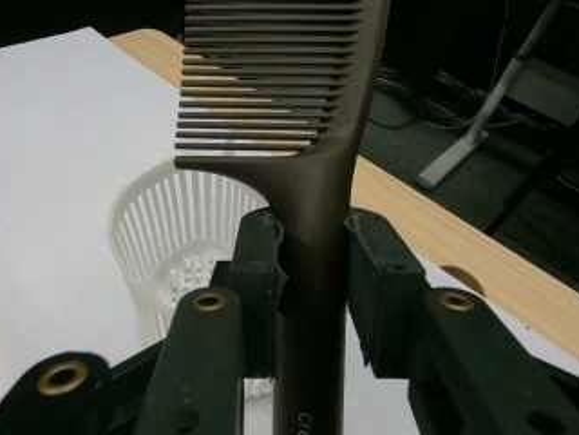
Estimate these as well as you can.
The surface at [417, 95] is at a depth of 1.65 m.
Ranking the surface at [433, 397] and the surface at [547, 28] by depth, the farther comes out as the surface at [547, 28].
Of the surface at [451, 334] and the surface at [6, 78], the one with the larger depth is the surface at [6, 78].
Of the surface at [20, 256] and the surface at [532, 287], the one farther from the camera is the surface at [532, 287].
